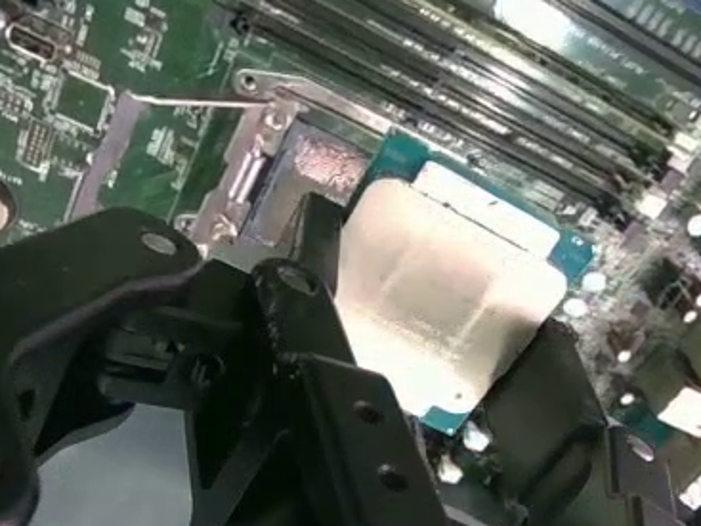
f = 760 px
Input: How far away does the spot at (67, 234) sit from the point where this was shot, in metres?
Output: 0.099 m
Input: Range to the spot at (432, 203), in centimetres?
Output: 13.5 cm
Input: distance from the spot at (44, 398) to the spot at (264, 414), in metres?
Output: 0.026 m
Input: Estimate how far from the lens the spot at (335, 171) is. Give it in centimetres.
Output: 25.8 cm
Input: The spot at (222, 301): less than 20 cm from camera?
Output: Yes
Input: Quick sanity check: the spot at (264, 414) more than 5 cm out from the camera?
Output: Yes
